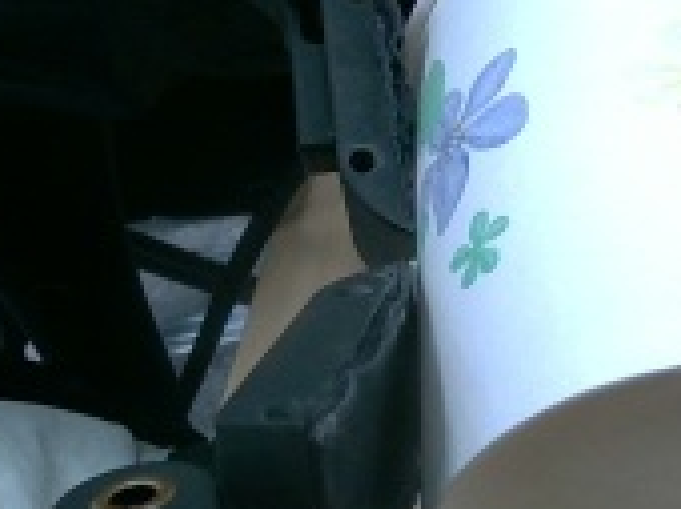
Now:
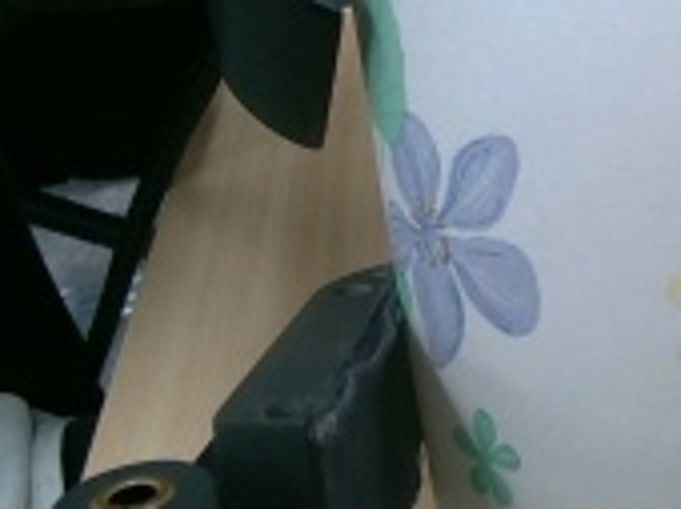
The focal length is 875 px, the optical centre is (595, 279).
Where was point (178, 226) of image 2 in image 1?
[282, 268]
